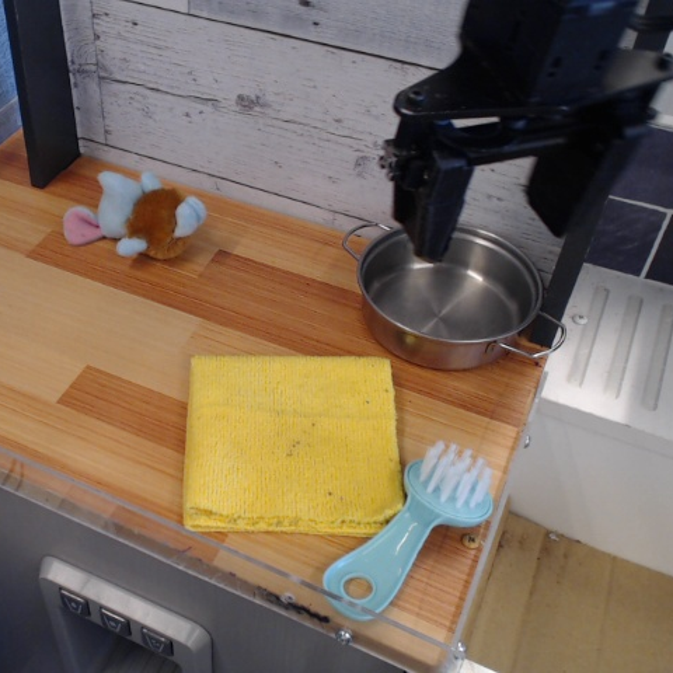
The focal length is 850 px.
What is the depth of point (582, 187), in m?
0.307
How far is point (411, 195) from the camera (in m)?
0.314
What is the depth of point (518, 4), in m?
0.257
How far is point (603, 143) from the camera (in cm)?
29.2
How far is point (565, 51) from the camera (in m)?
0.252
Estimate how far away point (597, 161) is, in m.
0.296
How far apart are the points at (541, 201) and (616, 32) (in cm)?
8.8
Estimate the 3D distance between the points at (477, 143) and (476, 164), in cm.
0.9
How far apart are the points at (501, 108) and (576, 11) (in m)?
0.035
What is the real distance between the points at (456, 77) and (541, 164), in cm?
7.2
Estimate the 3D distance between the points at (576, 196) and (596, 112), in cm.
3.0
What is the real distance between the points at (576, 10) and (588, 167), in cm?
7.5
